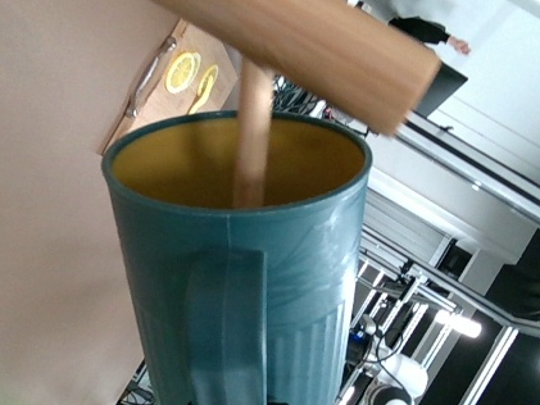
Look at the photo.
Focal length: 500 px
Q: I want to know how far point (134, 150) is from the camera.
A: 17 centimeters
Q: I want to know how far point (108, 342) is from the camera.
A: 126 centimeters
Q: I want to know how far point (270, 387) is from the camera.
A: 15 centimeters
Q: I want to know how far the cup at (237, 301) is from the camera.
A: 11 centimeters
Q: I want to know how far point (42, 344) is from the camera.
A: 84 centimeters
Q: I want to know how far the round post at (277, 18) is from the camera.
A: 12 centimeters
